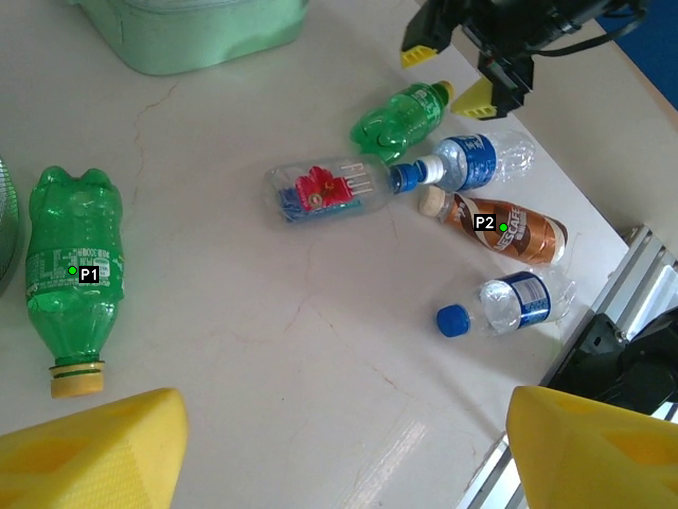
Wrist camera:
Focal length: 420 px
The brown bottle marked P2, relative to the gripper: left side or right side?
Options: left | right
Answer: right
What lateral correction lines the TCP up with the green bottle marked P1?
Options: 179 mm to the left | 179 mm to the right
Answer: 179 mm to the left
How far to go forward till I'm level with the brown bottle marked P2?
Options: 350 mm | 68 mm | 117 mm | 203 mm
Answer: 350 mm
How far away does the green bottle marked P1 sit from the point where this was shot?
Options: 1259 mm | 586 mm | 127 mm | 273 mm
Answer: 273 mm
